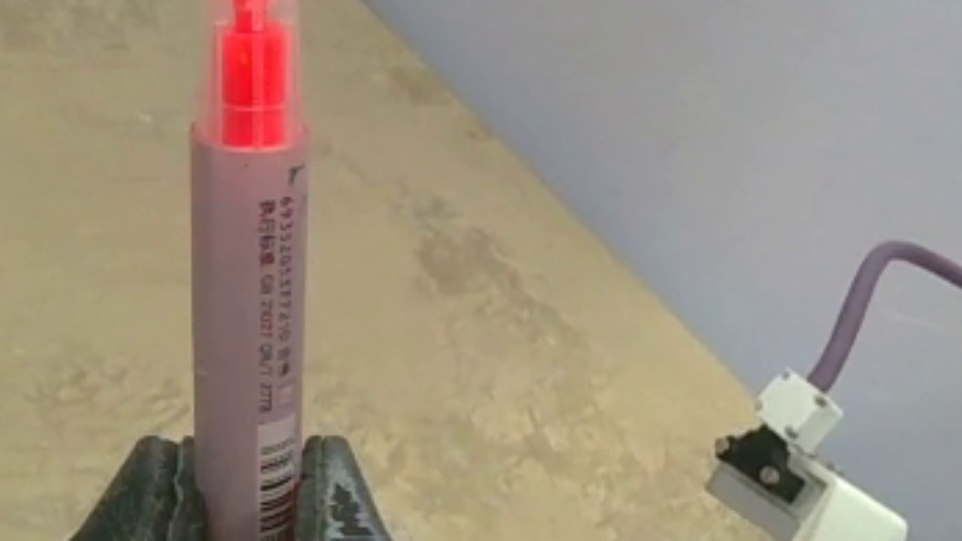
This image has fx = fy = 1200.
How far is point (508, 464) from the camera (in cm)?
61.4
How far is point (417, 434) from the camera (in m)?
0.597
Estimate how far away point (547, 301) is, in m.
0.744
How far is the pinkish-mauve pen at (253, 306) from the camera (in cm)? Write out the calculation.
Physical size ≈ 1.1 cm
Edges: (192, 306), (303, 306)
Apparent size = 303 - 192 = 111 px
Distance from the camera = focal length * physical size / apparent size = 1200 * 1.1 / 111 = 11.9 cm
